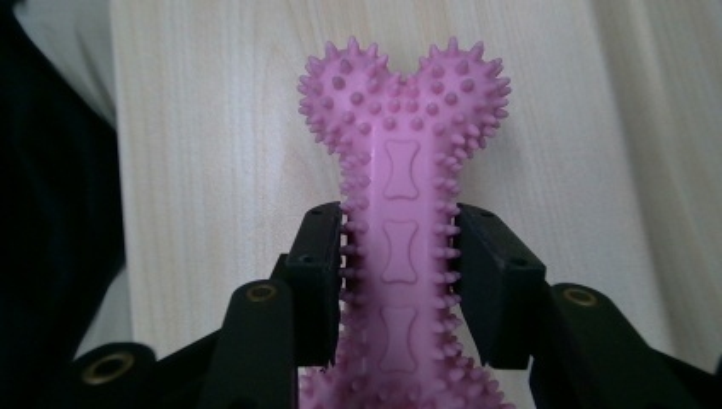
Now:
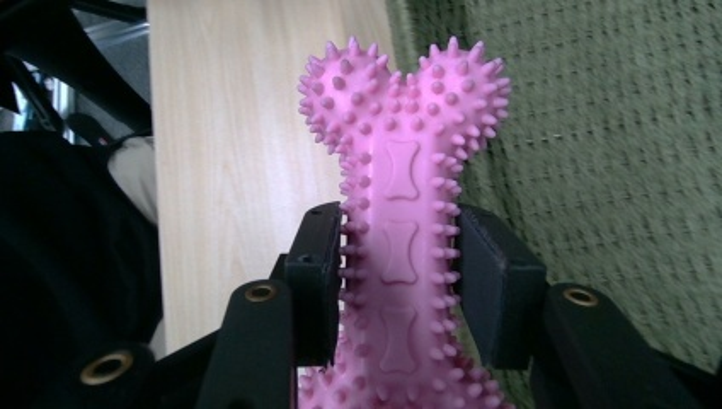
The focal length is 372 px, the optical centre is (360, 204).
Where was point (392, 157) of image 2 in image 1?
moved
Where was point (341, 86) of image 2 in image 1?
moved
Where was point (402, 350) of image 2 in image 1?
moved
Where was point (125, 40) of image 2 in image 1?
out of view
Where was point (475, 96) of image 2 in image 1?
moved
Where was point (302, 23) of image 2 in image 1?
out of view
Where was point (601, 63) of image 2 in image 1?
out of view
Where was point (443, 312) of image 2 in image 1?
on the gripper
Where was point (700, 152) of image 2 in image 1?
out of view
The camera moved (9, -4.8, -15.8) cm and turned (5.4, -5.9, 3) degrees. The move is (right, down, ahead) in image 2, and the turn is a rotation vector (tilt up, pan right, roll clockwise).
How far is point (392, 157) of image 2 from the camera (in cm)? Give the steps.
In image 1: it moved, so can't triangulate
Depth ≈ 8.0 cm
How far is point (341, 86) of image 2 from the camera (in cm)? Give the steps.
In image 1: it moved, so can't triangulate
Depth ≈ 8.1 cm
